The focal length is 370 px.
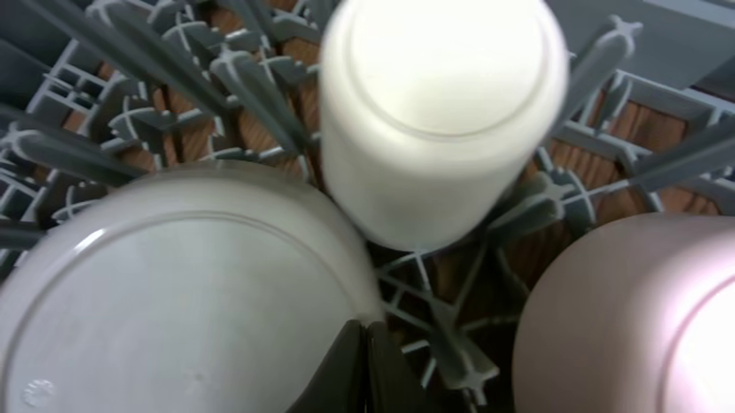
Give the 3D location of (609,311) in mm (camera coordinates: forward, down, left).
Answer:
(99, 29, -66)

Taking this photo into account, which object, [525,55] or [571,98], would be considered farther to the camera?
[571,98]

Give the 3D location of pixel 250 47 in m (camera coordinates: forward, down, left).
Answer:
(0.215, -0.091, 0.066)

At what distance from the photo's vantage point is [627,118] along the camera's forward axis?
19.1cm

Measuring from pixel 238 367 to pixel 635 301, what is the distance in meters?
0.100

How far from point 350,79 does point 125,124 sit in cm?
16.3

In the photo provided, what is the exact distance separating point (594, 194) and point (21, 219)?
29.0 centimetres

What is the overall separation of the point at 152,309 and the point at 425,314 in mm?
119

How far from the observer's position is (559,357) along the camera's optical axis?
10.9cm

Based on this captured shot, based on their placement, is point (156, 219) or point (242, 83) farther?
point (242, 83)

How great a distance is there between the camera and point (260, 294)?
0.088 m

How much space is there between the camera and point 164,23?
21.9 cm

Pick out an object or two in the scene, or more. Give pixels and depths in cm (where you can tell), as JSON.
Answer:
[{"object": "pale pink dish", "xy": [632, 321], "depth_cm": 9.3}, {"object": "round white dish", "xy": [172, 299], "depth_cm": 8.6}, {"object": "small white cup", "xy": [442, 115]}]

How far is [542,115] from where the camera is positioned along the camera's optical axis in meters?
0.084

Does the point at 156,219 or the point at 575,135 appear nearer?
the point at 156,219

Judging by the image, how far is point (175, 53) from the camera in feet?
0.517

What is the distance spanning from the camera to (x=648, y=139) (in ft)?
0.619

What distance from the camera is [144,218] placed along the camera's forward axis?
0.085 m
